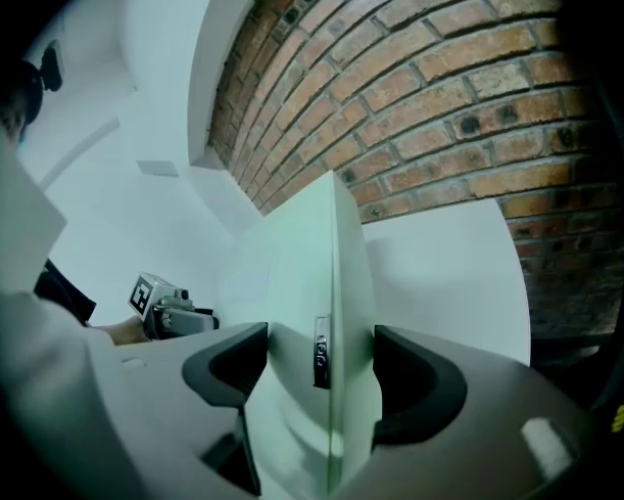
How far off is the spot at column 296, row 111 from whoever took this picture?
31.9 cm.
Depth estimate for the spot at column 267, row 171, please.
55.0 cm.
Between the box near column 332, row 266 and the spot at column 258, row 122, what's closest to the camera?
The box near column 332, row 266.
Quick one: depth of the spot at column 423, row 227?
27.5 cm.
What's the z-distance of the spot at column 315, row 268 from the camera?
10.8 cm.
The spot at column 433, row 156 is less than 44 cm from camera, true?
Yes.
Can you tell how far the spot at column 286, row 354 is from the camera?
10.0 cm.
